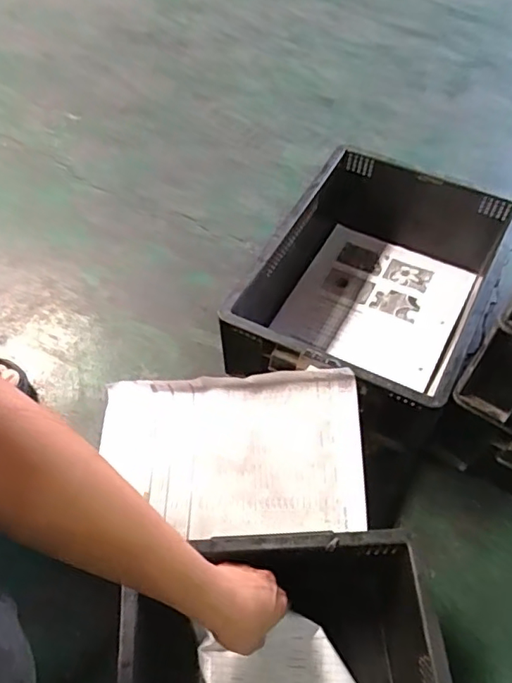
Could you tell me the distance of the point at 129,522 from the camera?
0.307m

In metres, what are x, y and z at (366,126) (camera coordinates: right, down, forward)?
(0.189, -0.359, 1.019)

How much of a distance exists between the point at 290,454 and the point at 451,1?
1.202 metres

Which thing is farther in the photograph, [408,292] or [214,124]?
[214,124]

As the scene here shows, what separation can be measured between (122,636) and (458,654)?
31.7 centimetres

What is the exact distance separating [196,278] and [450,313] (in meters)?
0.342

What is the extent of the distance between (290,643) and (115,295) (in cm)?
50.1

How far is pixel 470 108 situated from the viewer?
1.086 meters

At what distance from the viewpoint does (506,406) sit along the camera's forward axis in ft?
1.689

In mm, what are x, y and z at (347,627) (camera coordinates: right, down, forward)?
(87, 271, 482)

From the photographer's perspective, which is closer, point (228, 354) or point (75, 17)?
point (228, 354)

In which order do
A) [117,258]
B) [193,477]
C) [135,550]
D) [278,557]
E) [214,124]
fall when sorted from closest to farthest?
[135,550], [278,557], [193,477], [117,258], [214,124]

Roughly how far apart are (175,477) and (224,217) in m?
0.416

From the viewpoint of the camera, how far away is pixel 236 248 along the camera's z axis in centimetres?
80.8

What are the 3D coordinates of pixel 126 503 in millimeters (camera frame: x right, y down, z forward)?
(-76, 95, 306)

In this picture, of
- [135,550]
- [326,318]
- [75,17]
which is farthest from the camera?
[75,17]

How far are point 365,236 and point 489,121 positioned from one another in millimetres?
406

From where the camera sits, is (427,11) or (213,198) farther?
(427,11)

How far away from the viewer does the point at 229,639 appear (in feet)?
1.225

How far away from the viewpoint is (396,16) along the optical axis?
1262mm

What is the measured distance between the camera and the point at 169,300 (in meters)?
0.757

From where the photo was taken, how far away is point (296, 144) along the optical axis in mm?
974

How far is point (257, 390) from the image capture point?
22.89 inches
